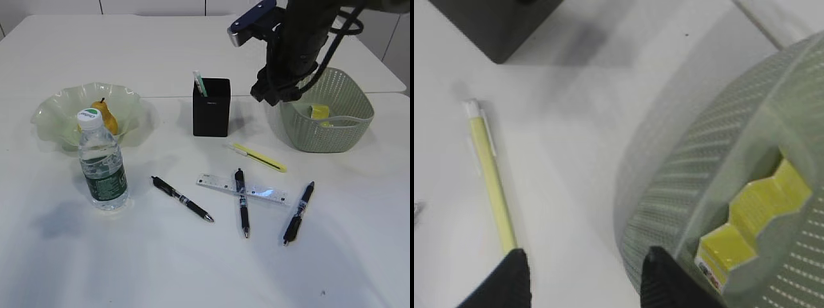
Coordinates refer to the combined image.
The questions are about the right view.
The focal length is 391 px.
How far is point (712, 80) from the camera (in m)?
0.305
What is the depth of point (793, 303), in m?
0.296
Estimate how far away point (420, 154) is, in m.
0.239
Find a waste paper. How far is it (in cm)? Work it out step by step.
Position in the image: (751, 220)
Edges: (709, 281), (797, 170)
Size in the image = √((797 − 709)² + (281 − 170)²) = 142 px
True size ≈ 11.0 cm
Distance from the camera = focal length × true size / size in the image = 391 × 11.0 / 142 = 30.3 cm
